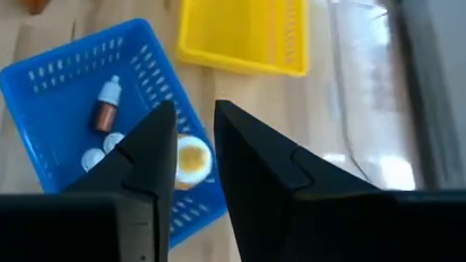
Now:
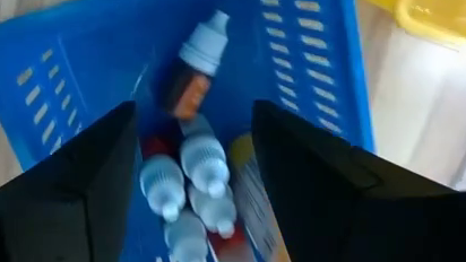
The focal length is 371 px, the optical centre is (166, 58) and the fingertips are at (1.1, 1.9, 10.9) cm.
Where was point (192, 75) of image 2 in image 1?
[107, 107]
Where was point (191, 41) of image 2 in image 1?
[103, 90]
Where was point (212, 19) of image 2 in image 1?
[111, 79]
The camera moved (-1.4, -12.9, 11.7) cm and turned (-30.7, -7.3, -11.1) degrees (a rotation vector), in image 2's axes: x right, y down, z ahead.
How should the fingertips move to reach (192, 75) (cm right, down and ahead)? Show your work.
Same point in image 1: (107, 107)
Lens distortion: small
Corrected for the turn = (107, 107) rotated by (30.7, 7.3, 11.1) degrees = (164, -108)
Shift in y = -108 - 75 = -183 px
Pixels from centre = -108 - 58 = -166 px
Depth = (focal length × move down - pixels from centre × move ahead) / shift = (371 × (-12.9) - (-166) × 11.7) / (-183) = (-4785.9 - (-1942.2)) / (-183) = -2843.7 / (-183) = 15.5 cm
Right of the camera = (x - centre x) × depth / focal length = (192 - 166) × 15.5 / 371 = 1.1 cm
Down from the camera = (y - centre y) × depth / focal length = (75 - 58) × 15.5 / 371 = 0.7 cm
Offset = (right, down, depth) - fingertips = (1.1, 0.7, 15.5) - (1.1, 1.9, 10.9) = (0.0, -1.2, 4.6) cm
Would the fingertips close on that exact spot? no
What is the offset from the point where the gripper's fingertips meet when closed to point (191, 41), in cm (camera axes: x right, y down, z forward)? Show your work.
Same point in image 1: (103, 90)
Lens distortion: small
Corrected for the turn = (103, 90) rotated by (30.7, 7.3, 11.1) degrees = (163, -129)
Shift in y = -129 - 41 = -170 px
Pixels from centre = -129 - 58 = -187 px
Depth = (focal length × move down - pixels from centre × move ahead) / shift = (371 × (-12.9) - (-187) × 11.7) / (-170) = (-4785.9 - (-2187.9)) / (-170) = -2598 / (-170) = 15.3 cm
Right of the camera = (x - centre x) × depth / focal length = (191 - 166) × 15.3 / 371 = 1.0 cm
Down from the camera = (y - centre y) × depth / focal length = (41 - 58) × 15.3 / 371 = -0.7 cm
Offset = (right, down, depth) - fingertips = (1.0, -0.7, 15.3) - (1.1, 1.9, 10.9) = (-0.1, -2.6, 4.4) cm
Would the fingertips close on that exact spot? no
